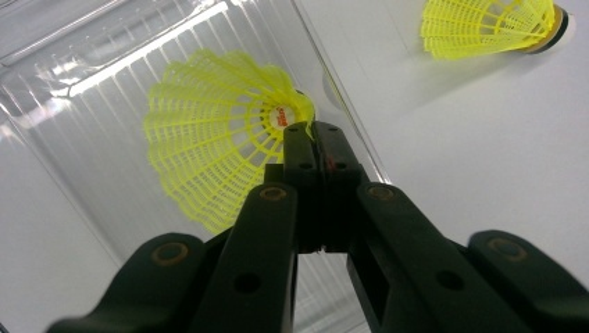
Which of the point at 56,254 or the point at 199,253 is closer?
the point at 199,253

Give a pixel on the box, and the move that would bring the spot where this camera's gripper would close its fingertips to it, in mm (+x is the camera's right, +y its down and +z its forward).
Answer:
[84,77], offset (-122, -46, 59)

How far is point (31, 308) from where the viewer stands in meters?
0.18

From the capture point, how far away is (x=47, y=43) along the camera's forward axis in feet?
0.53

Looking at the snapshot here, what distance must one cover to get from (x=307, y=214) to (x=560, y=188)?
0.22 meters

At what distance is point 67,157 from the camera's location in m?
0.17

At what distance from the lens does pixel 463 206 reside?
20.3 centimetres

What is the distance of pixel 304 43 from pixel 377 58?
4.5 cm

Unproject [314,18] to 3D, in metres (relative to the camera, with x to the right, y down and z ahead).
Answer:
(0.012, -0.087, 0.176)

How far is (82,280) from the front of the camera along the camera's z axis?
0.597 ft

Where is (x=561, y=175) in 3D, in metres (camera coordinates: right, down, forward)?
(0.186, 0.006, 0.208)

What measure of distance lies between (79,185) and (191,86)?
89 mm

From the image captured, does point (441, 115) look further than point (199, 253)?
Yes

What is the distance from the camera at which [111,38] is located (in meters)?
0.17

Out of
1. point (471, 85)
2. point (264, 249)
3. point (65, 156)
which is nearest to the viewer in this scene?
point (264, 249)

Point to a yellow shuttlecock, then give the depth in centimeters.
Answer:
(209,146), 16.5 centimeters

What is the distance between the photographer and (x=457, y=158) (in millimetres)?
198

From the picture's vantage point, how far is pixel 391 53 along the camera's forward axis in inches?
7.23

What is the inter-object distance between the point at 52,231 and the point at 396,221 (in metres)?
0.20
